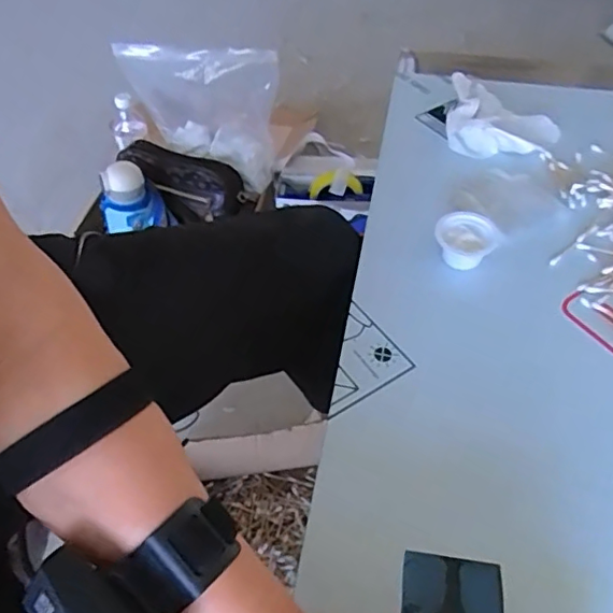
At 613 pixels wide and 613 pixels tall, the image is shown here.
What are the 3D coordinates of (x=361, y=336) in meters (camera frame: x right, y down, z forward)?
(0.045, 0.024, 0.492)

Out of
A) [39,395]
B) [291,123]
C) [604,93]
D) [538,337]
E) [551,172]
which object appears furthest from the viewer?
[291,123]

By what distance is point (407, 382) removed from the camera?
467 millimetres

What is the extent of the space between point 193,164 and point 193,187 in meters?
0.04

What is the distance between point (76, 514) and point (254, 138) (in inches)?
37.36

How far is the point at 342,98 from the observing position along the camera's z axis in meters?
1.60

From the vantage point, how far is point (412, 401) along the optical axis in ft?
1.50

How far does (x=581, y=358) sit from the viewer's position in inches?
18.87

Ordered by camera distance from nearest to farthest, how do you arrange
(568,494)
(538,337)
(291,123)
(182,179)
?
(568,494) → (538,337) → (182,179) → (291,123)

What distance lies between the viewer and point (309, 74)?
1.67 m

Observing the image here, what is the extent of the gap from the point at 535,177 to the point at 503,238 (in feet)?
0.32

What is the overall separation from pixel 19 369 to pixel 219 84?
93.2 cm

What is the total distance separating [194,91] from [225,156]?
0.443ft

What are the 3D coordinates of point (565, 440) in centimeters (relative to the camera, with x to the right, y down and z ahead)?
(18.5, 9.6, 43.1)

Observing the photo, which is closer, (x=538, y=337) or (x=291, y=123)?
(x=538, y=337)

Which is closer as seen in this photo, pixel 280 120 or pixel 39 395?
pixel 39 395

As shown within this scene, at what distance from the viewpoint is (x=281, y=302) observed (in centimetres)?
63.5

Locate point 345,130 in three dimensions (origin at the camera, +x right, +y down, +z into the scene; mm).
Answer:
(98, -440, 1506)

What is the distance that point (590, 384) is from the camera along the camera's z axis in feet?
1.51

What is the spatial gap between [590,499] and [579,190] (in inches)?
12.41

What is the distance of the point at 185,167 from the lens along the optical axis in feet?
3.61

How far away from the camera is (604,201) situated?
0.57 meters

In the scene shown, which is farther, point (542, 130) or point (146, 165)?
point (146, 165)
